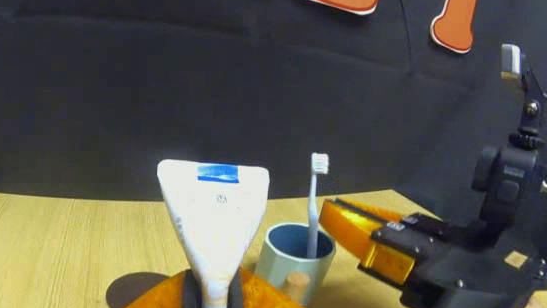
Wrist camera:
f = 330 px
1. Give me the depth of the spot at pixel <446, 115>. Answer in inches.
26.8
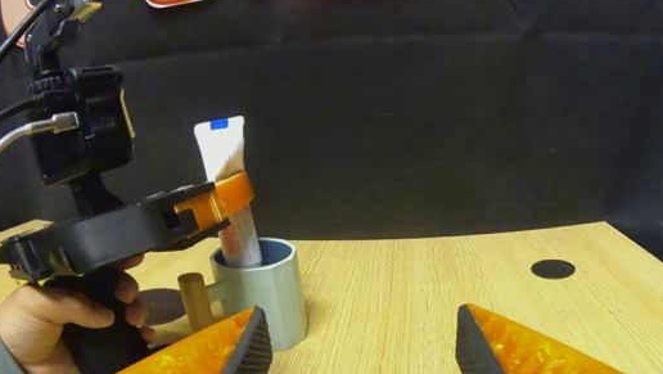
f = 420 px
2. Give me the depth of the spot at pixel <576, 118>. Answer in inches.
17.3
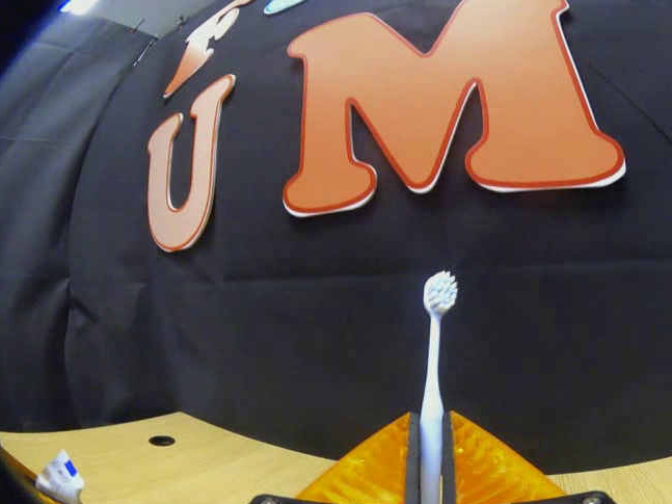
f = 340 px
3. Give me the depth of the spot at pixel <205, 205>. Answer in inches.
18.0
